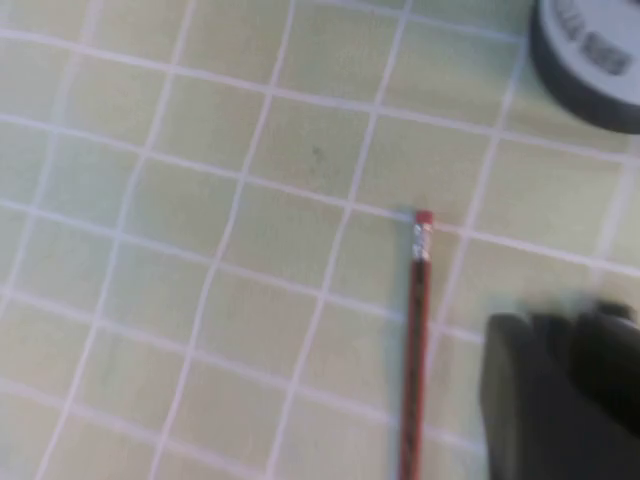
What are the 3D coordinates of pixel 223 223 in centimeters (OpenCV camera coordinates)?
(-3.8, -1.0, 25.8)

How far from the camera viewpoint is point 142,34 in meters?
0.277

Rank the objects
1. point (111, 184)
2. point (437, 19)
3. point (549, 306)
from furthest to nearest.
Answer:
point (111, 184), point (437, 19), point (549, 306)

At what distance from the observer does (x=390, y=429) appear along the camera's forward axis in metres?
0.233

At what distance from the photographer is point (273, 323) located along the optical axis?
0.815ft

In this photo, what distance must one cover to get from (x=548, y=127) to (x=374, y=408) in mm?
126

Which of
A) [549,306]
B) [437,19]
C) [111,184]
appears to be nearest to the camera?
[549,306]

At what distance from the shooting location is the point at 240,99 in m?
0.262

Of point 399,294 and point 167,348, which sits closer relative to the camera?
point 399,294

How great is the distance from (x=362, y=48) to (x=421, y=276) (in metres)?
0.097

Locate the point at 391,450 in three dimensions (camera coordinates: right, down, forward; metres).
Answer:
(0.030, 0.078, 0.232)

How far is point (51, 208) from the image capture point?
0.279 meters

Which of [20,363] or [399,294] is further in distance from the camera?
[20,363]

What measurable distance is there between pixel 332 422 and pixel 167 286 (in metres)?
0.090

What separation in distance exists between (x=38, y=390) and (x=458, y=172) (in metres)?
0.203

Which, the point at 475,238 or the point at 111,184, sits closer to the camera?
the point at 475,238

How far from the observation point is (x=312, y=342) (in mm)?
244

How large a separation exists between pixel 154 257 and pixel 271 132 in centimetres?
7.4

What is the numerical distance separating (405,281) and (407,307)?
0.010 metres

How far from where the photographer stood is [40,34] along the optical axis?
291 millimetres

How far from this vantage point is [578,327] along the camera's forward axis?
0.696 feet

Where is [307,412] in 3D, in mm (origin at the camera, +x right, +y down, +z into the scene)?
(-2, 66, 241)

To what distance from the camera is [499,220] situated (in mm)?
232
